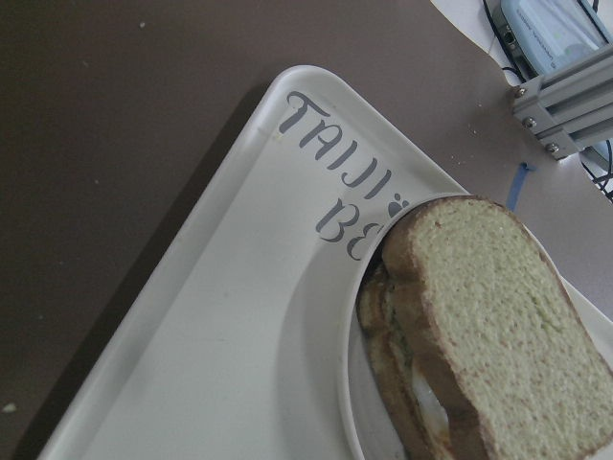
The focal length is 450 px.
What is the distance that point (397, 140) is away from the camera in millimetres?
278

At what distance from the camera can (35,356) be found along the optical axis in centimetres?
16.7

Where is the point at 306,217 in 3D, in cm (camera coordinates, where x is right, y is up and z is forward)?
(-0.1, 0.8, 24.0)

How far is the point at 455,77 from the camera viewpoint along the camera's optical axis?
13.24 inches

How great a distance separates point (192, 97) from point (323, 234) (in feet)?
0.320

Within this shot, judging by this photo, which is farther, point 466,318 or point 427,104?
point 427,104

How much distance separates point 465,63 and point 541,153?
0.101 metres

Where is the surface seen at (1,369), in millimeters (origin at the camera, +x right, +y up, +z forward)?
(-111, -50, 161)

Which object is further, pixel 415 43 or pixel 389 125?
pixel 415 43

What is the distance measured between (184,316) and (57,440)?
0.064 meters

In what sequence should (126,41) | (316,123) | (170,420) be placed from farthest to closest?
1. (316,123)
2. (126,41)
3. (170,420)

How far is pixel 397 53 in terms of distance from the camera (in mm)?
308

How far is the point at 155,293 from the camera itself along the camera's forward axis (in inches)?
7.40

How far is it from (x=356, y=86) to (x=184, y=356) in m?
0.191

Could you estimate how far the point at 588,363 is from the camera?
23.2 cm

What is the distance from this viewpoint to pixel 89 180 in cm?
19.0

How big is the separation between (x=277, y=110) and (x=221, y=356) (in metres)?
0.130

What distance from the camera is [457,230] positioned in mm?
231

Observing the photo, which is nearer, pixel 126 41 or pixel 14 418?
pixel 14 418

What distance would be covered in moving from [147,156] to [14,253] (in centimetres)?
6.7

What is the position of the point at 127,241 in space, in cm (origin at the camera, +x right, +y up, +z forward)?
(-7.7, -0.4, 19.2)

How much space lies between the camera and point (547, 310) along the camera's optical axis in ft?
0.769

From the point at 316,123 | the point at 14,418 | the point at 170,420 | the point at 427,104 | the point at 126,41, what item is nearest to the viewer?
the point at 14,418
